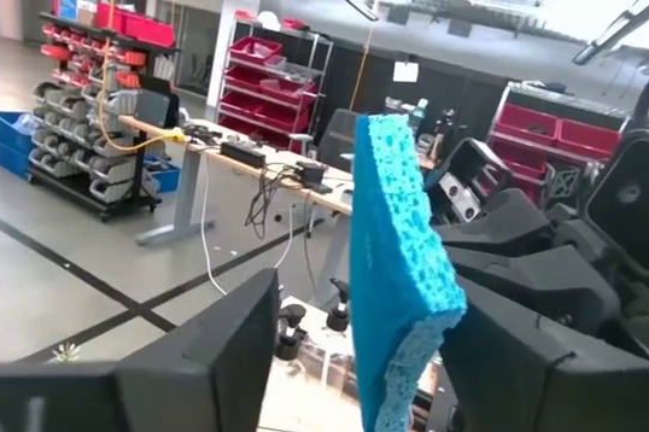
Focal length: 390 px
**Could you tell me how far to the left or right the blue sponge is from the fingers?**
0.7cm to the right

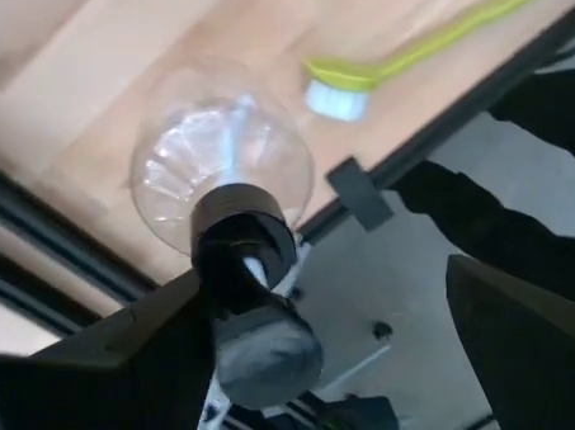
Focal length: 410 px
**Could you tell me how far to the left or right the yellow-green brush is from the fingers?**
1.4cm to the right

